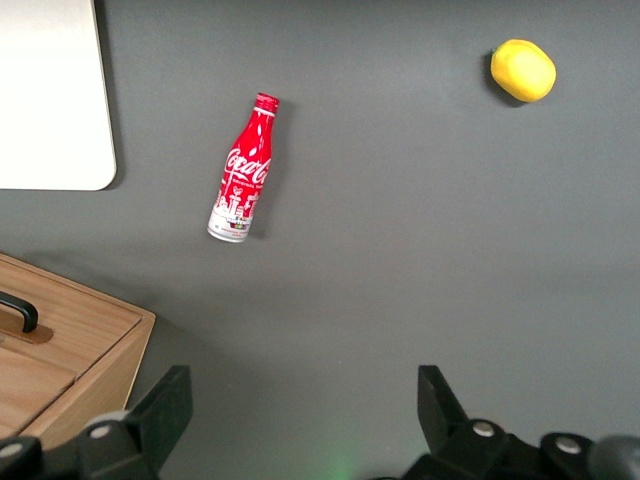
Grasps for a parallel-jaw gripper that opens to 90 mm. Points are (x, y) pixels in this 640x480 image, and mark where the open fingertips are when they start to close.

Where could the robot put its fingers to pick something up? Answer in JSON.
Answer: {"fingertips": [[496, 96], [540, 45]]}

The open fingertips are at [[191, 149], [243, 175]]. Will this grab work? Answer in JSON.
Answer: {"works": false, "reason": "finger_hits_object"}

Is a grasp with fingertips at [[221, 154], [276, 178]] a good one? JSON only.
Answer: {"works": true}

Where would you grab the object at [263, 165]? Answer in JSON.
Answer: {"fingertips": [[221, 159], [274, 179]]}

